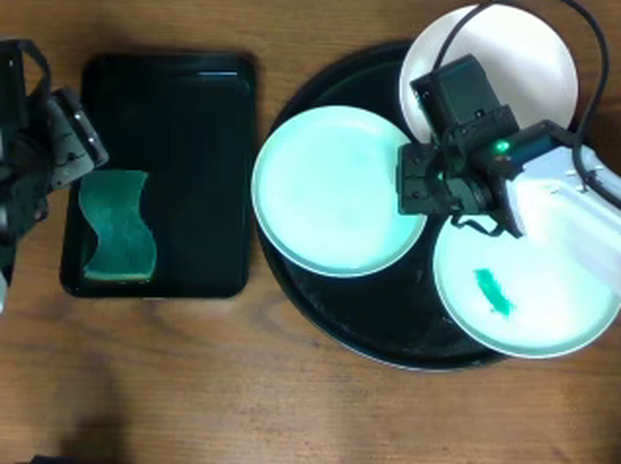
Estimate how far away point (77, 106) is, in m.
0.701
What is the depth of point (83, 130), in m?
0.699
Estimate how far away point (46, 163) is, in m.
0.650
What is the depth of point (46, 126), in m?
0.675
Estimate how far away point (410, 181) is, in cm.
82.4
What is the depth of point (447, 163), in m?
0.784
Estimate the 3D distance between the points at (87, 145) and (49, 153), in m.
0.037
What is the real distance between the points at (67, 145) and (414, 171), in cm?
31.8
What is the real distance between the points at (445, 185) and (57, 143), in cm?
33.0
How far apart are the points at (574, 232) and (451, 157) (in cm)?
21.3
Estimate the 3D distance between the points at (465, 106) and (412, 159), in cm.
12.8
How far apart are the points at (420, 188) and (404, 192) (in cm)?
1.5
